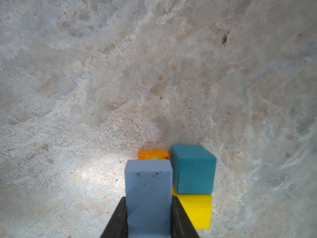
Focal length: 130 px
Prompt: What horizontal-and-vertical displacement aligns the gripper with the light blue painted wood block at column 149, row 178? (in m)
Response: right by 0.001 / up by 0.025

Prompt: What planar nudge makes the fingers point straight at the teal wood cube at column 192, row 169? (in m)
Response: right by 0.034 / up by 0.015

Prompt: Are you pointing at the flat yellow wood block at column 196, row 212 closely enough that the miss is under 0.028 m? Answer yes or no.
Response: No.

